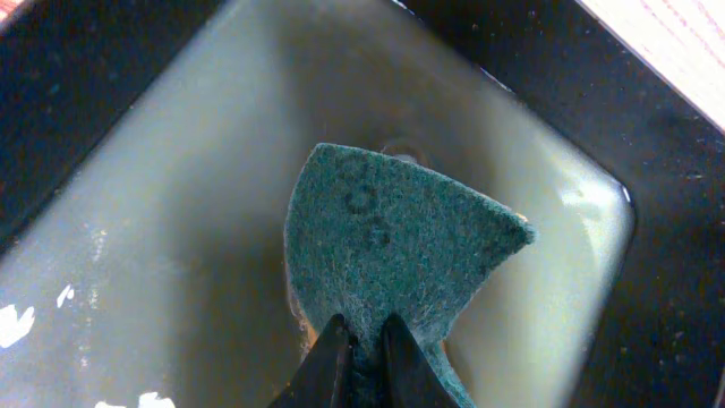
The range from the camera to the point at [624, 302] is 135 millimeters.
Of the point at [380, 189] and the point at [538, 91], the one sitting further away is the point at [538, 91].
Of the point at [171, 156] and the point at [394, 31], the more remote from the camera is the point at [394, 31].
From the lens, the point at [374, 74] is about 126 millimeters away.
